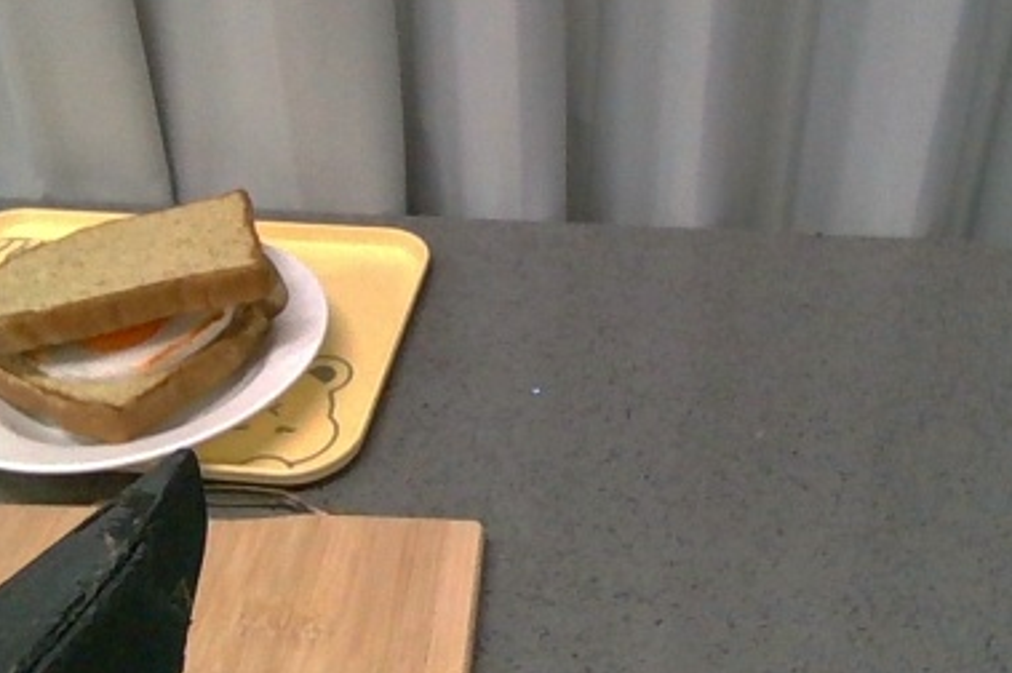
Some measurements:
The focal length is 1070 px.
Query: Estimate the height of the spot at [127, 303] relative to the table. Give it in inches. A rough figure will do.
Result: Around 3 inches
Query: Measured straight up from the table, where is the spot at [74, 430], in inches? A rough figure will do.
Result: Around 1 inch
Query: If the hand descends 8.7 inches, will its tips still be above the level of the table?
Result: Yes
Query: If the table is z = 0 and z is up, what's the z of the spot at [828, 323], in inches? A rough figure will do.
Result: Around 0 inches
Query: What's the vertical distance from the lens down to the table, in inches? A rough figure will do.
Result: Around 14 inches
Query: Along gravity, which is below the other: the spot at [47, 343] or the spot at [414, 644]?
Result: The spot at [414, 644]
